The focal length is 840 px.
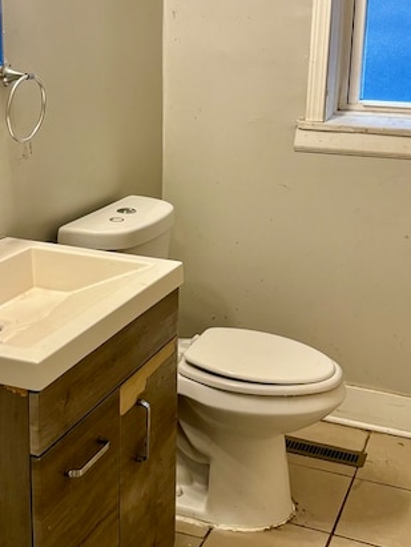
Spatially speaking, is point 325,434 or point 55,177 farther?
point 325,434

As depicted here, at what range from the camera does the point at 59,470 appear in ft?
4.74

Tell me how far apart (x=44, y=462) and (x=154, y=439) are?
504 mm

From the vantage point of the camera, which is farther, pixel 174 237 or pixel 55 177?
pixel 174 237

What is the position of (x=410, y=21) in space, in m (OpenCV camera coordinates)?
(0.64, -0.79, 2.63)

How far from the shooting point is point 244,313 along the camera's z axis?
2.92 meters

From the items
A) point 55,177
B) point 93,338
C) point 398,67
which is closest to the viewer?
point 93,338

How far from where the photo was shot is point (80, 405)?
4.92 feet

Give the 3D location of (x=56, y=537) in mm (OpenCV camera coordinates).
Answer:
(-257, 453, 1465)

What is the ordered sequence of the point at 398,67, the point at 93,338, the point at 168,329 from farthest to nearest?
the point at 398,67 > the point at 168,329 > the point at 93,338

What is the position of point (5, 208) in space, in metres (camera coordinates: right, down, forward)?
(-0.48, -0.16, 1.99)

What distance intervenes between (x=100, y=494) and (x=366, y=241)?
1.40m

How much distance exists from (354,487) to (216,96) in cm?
130

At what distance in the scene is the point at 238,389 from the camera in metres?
2.17

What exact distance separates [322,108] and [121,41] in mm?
659

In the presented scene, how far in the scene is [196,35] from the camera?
2.72 metres

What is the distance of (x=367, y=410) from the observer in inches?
113

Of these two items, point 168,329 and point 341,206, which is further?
point 341,206

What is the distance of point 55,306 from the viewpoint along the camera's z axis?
1830 millimetres

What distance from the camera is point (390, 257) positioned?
2.70 metres

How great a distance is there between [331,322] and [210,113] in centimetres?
80

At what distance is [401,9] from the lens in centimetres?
263

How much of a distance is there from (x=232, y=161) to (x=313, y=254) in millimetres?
407
